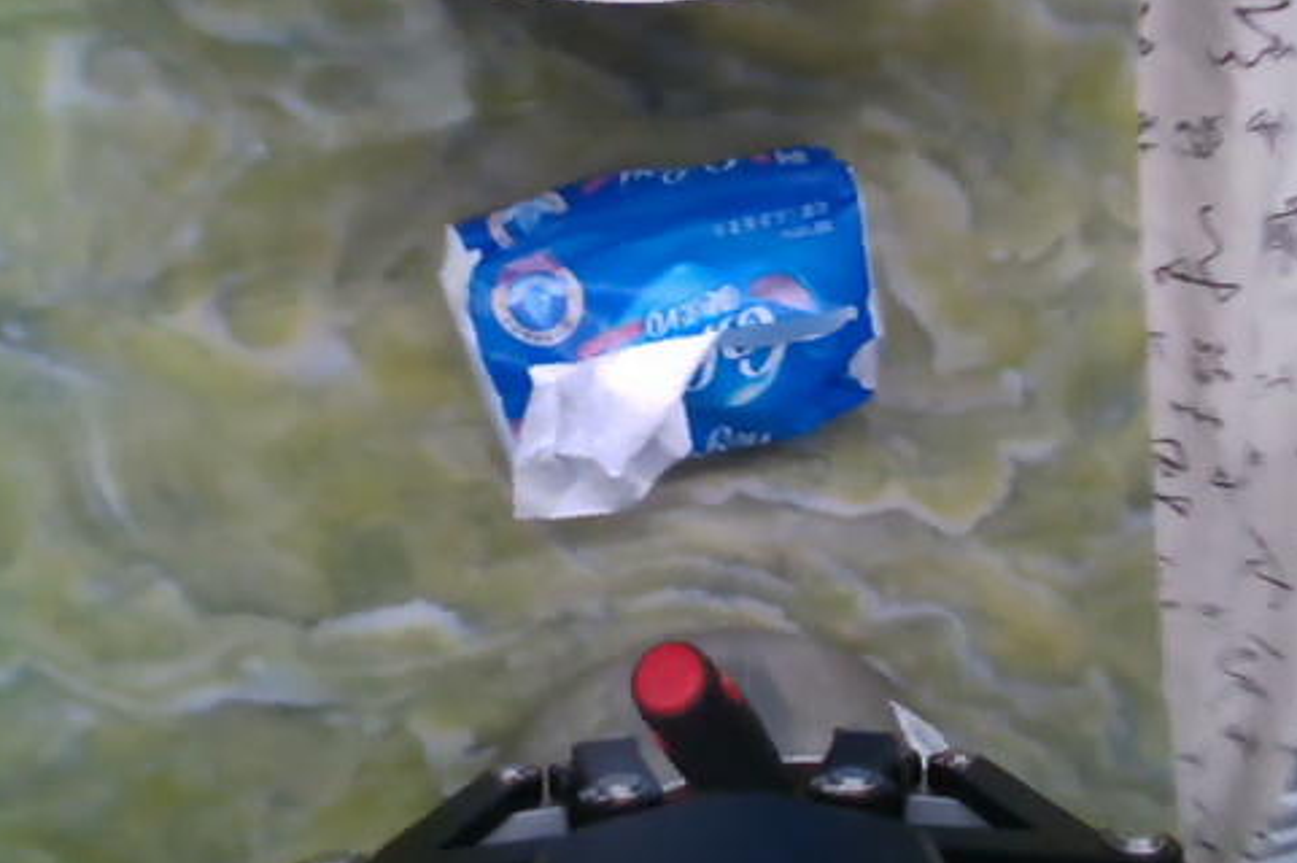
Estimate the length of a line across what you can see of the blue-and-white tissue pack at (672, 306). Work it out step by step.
Real size ≈ 10.5 cm
Opposite edges: (629, 170), (718, 451)
Size in the image = √((718 − 629)² + (451 − 170)²) = 295 px
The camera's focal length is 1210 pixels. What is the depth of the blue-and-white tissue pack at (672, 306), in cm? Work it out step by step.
Distance from the camera = focal length × real size / size in the image = 1210 × 10.5 / 295 = 43.1 cm
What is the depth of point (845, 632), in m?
0.526
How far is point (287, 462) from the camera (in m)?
0.476
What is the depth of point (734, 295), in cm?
41.8
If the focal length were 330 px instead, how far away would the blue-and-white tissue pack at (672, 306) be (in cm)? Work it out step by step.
Distance from the camera = focal length × real size / size in the image = 330 × 10.5 / 295 = 11.7 cm
